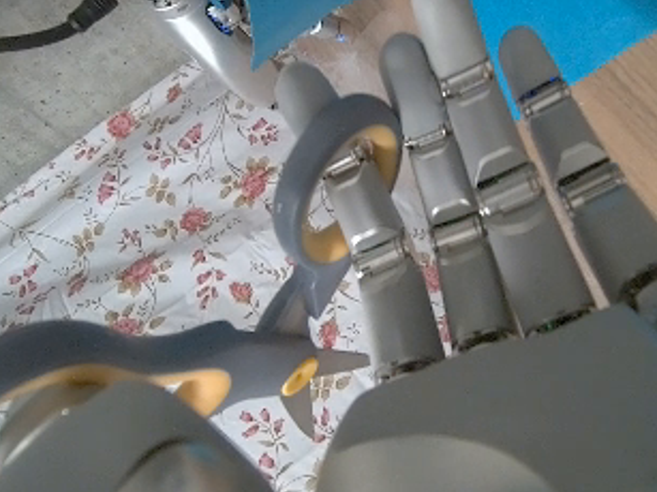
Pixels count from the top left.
more distant: the surface at x=270, y=253 or the surface at x=48, y=148 - The surface at x=48, y=148
the surface at x=37, y=163 or the surface at x=274, y=452 farther away - The surface at x=37, y=163
the surface at x=212, y=234 camera distance - 927 mm
the surface at x=625, y=67 distance from viewpoint - 207 mm
range to the surface at x=221, y=123 - 986 mm
the surface at x=212, y=234 → the surface at x=625, y=67 length - 801 mm
Euclidean distance the surface at x=48, y=148 to the surface at x=37, y=163 - 47 mm
